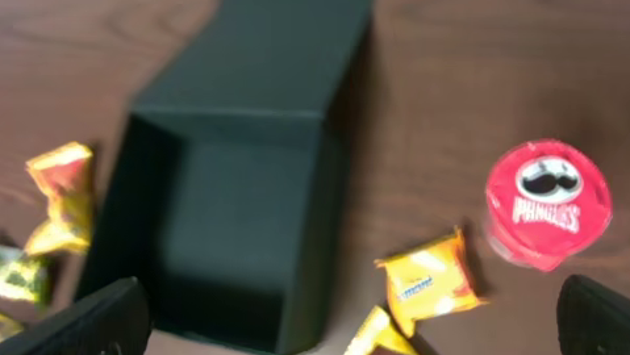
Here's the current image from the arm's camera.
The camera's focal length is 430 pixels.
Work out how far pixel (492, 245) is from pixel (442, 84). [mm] 153 mm
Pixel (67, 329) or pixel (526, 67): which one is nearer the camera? pixel (67, 329)
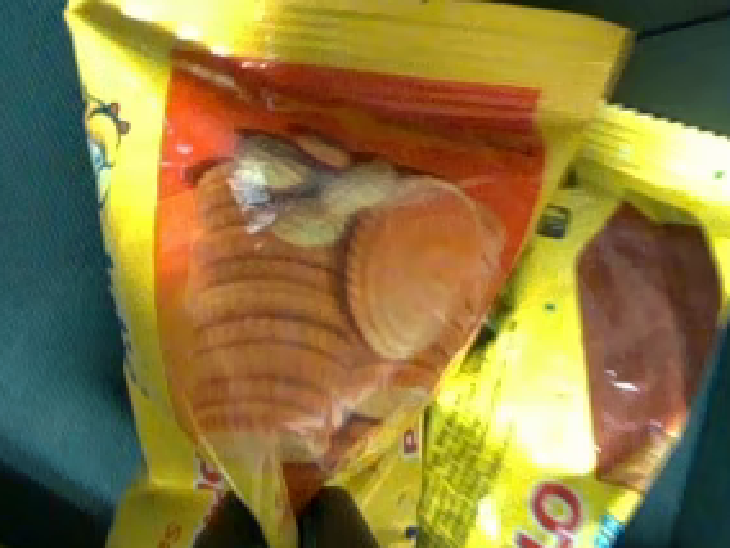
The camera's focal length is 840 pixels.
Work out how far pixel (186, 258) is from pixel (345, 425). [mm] 22 mm
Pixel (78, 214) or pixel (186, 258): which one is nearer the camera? pixel (186, 258)
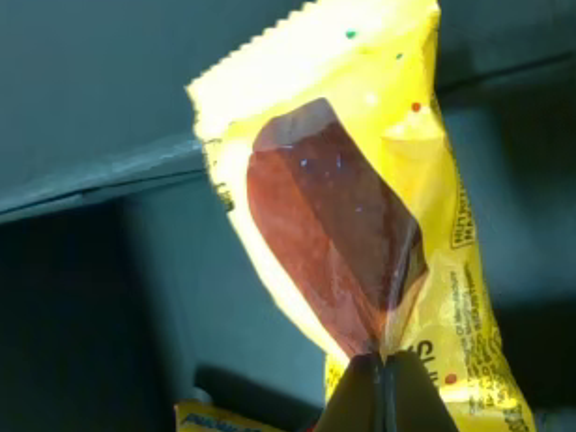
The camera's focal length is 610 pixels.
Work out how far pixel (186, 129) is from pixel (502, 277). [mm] 107 mm
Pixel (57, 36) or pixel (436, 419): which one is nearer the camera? pixel (436, 419)
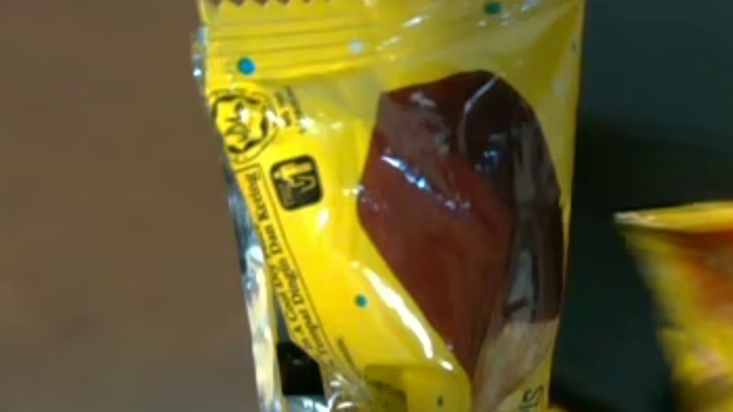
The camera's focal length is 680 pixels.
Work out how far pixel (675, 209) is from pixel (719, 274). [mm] 33 mm
